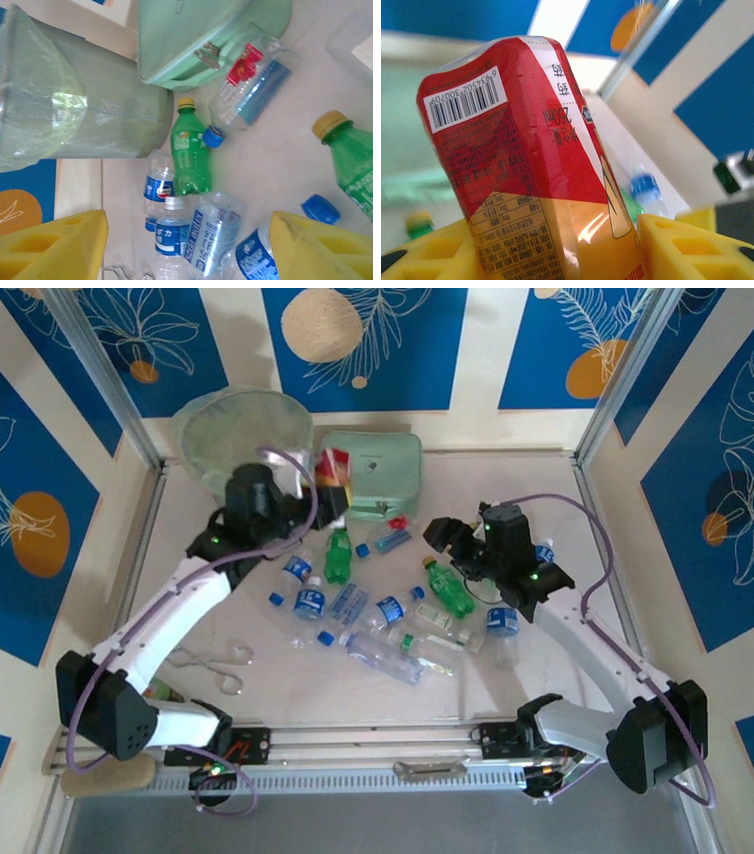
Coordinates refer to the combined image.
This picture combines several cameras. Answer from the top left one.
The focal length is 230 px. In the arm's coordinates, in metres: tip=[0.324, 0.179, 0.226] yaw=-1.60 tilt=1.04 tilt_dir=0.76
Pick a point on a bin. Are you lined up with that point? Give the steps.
Bin: at (70, 105)
Spot straight below the gripper: (351, 200)
Offset right in the picture: about -0.273 m
Offset up in the picture: about 0.125 m
Picture right, in the arm's axes = (cos(yaw), sin(yaw)) = (cos(-1.60), sin(-1.60)) = (-0.029, -1.000)
Picture up, in the arm's axes = (-sin(yaw), cos(yaw)) = (1.000, -0.029)
Move = offset right * picture right + offset up * picture up = -0.273 * (-0.029, -1.000) + 0.125 * (1.000, -0.029) = (0.133, 0.269) m
Target = tip + move = (0.324, 0.179) + (0.133, 0.269) = (0.457, 0.448) m
Length of the move = sqrt(0.133^2 + 0.269^2) = 0.300 m
Lined up (within 0.02 m)? 0.300 >= 0.02, so no
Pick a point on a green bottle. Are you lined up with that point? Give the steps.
Green bottle: at (189, 148)
Spot straight below the gripper: (351, 200)
Offset right in the picture: about -0.189 m
Offset up in the picture: about 0.069 m
Picture right, in the arm's axes = (cos(yaw), sin(yaw)) = (cos(-1.60), sin(-1.60)) = (-0.029, -1.000)
Picture up, in the arm's axes = (-sin(yaw), cos(yaw)) = (1.000, -0.029)
Move = offset right * picture right + offset up * picture up = -0.189 * (-0.029, -1.000) + 0.069 * (1.000, -0.029) = (0.074, 0.187) m
Target = tip + move = (0.324, 0.179) + (0.074, 0.187) = (0.398, 0.366) m
Length of the move = sqrt(0.074^2 + 0.187^2) = 0.201 m
Lined up (within 0.02 m)? 0.201 >= 0.02, so no
